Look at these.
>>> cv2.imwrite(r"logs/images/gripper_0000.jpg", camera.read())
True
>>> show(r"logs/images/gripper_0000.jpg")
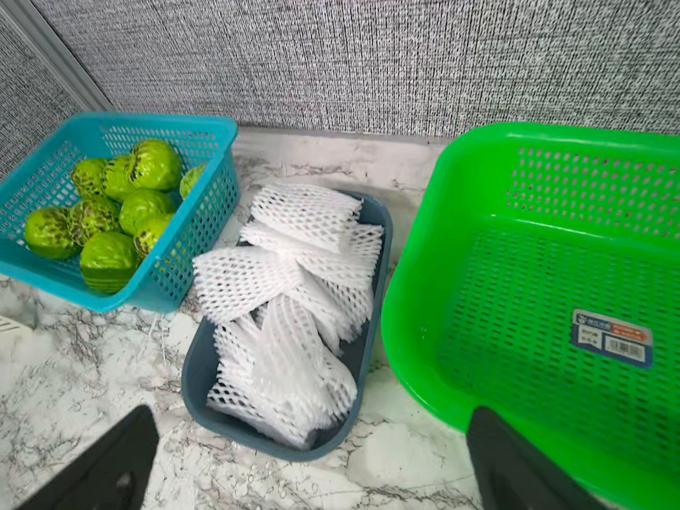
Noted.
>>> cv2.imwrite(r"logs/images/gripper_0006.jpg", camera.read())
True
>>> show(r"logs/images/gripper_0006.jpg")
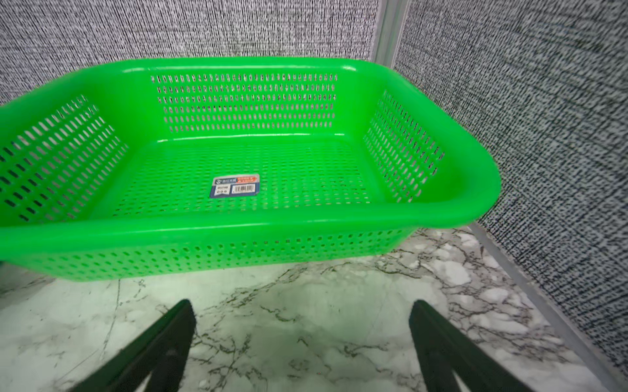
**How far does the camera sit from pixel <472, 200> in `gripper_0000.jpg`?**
36.2 centimeters.

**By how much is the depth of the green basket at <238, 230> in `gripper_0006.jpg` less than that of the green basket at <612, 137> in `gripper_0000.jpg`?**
18.1 centimeters.

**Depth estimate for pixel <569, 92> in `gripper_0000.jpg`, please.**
36.2 centimeters.

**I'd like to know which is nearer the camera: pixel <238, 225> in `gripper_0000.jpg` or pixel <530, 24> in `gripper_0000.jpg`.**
Pixel <530, 24> in `gripper_0000.jpg`.

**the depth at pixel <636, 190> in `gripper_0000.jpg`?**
30.6 centimeters.

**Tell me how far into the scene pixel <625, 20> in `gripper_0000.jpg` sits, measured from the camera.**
30.3 centimeters.

